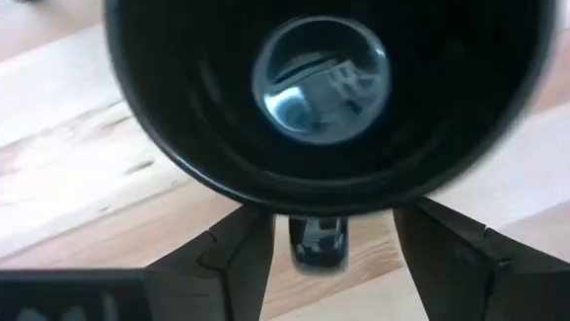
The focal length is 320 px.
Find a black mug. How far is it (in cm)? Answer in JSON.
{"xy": [326, 83], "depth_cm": 15.0}
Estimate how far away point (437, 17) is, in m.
0.117
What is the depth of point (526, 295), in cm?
5.2
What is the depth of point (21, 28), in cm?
17.4
